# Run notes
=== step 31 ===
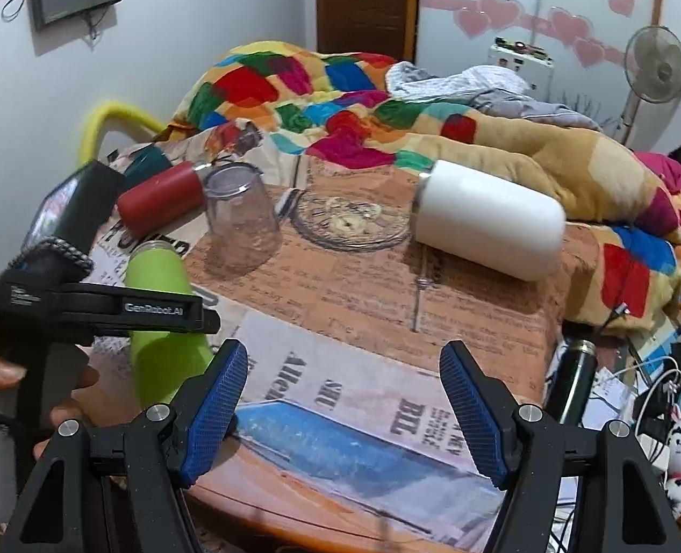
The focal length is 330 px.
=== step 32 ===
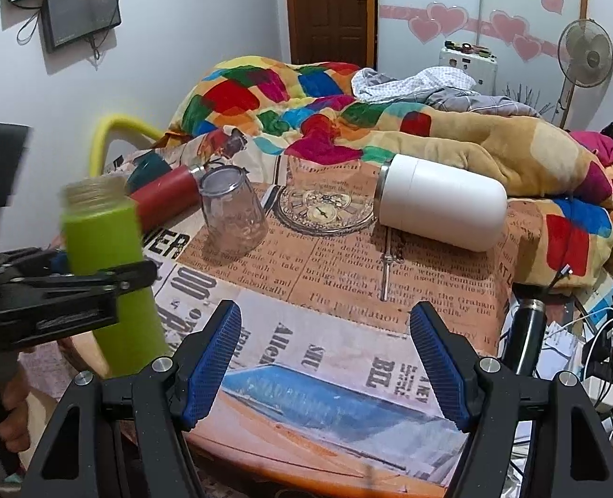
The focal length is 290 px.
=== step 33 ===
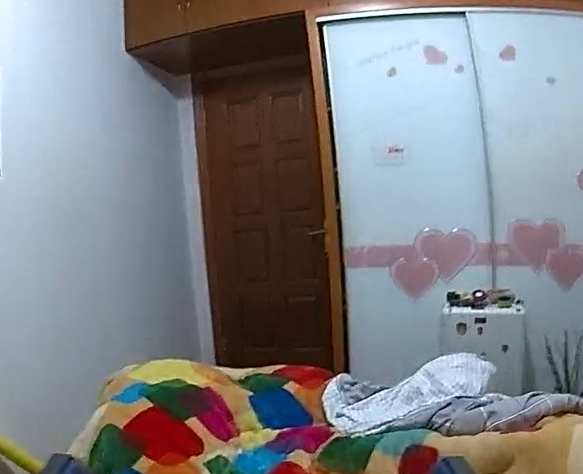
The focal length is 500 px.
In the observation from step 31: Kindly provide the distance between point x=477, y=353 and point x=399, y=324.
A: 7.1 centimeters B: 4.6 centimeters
A: 7.1 centimeters
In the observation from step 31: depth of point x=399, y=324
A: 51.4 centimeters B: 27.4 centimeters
B: 27.4 centimeters
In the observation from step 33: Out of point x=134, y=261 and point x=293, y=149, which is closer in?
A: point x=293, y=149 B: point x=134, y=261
B: point x=134, y=261
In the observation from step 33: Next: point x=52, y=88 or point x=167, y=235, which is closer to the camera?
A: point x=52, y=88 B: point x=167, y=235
A: point x=52, y=88
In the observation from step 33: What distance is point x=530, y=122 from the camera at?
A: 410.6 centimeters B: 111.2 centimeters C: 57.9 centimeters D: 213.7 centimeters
D: 213.7 centimeters
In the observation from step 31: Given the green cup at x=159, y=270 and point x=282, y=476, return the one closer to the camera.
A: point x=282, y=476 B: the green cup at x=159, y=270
A: point x=282, y=476
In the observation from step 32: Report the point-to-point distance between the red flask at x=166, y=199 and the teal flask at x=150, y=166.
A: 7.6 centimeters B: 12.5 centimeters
A: 7.6 centimeters
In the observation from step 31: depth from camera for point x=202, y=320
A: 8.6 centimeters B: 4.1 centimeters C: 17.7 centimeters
C: 17.7 centimeters
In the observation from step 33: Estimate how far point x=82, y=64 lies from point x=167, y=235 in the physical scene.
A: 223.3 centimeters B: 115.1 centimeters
B: 115.1 centimeters
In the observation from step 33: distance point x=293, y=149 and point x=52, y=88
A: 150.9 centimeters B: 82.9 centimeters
A: 150.9 centimeters
